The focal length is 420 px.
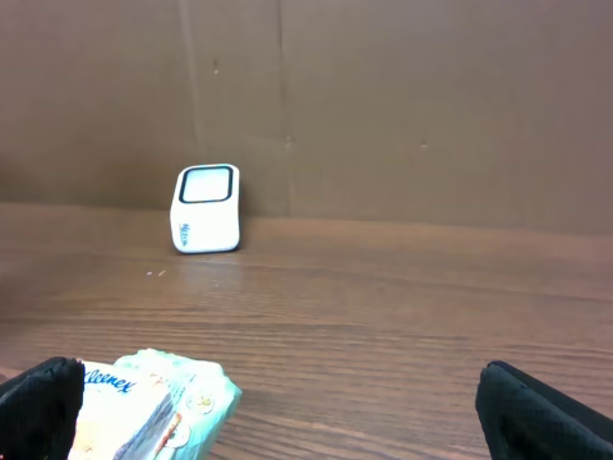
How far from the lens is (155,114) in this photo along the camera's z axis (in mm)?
640

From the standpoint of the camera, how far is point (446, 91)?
21.34 inches

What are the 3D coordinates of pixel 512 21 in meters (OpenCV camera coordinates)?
(0.241, -0.245, 0.496)

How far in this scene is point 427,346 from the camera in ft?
1.241

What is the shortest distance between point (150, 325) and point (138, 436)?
10.82 inches

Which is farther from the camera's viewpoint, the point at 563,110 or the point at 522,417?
the point at 563,110

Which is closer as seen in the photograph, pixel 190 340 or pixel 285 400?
pixel 285 400

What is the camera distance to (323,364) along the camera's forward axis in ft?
1.179

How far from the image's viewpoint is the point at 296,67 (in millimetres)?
567

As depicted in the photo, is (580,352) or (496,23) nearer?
(580,352)

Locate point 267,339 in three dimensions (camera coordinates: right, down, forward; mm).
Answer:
(-38, 103, 392)

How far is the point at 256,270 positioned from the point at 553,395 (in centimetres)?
44.5

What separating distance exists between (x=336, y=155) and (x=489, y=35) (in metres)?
0.238

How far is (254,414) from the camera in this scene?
12.28 inches

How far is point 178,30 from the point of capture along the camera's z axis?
578 millimetres

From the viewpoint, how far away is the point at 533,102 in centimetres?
52.7

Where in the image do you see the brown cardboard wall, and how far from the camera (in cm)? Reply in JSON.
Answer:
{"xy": [452, 104], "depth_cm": 54.6}

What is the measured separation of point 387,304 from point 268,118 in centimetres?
32.5
